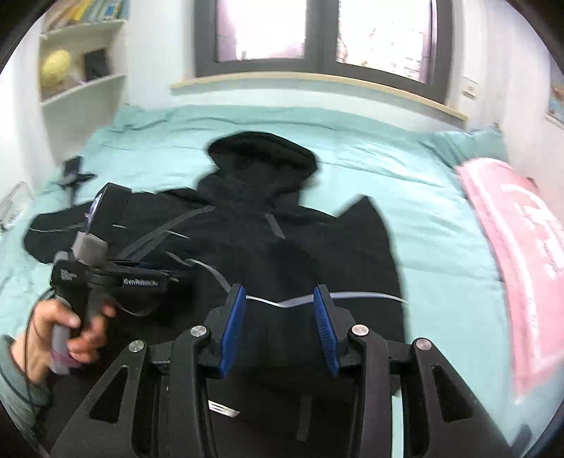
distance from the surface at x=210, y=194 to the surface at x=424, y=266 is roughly thirty-eight centimetres
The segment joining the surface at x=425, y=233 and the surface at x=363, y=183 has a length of nineteen centimetres.
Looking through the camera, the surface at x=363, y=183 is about forty-eight centimetres away.
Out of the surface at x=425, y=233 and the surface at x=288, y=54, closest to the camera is the surface at x=425, y=233.
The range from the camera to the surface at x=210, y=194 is thirty-five centimetres.
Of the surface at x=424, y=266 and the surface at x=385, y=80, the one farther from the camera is the surface at x=385, y=80.
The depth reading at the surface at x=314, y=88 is seventy-three centimetres.
